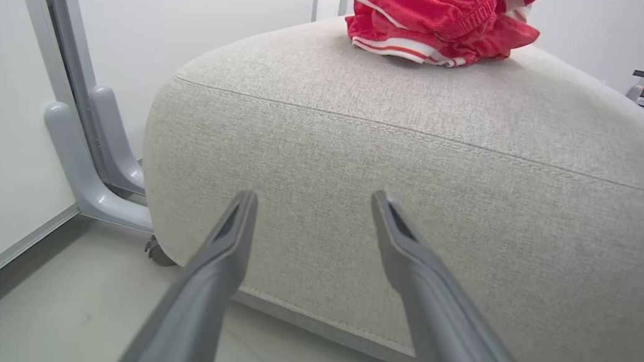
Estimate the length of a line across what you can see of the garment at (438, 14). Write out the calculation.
True span: about 18.2 cm
Endpoints: (354, 14), (526, 14)
Span in pixels = 526 - 354 = 172 px
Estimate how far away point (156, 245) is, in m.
0.49
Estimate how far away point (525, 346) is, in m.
0.24
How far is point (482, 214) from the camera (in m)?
0.22
